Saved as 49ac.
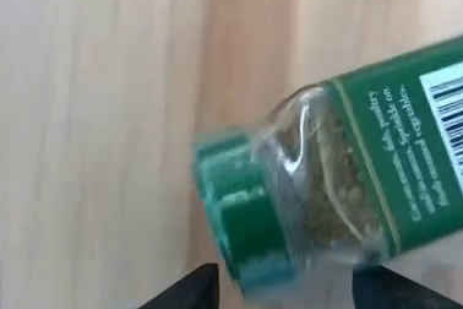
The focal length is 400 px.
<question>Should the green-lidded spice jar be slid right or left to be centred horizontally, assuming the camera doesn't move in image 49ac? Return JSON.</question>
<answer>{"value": "left"}</answer>
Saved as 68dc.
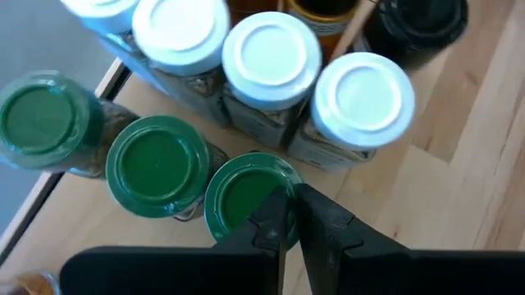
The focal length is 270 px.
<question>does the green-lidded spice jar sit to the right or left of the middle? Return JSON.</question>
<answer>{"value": "left"}</answer>
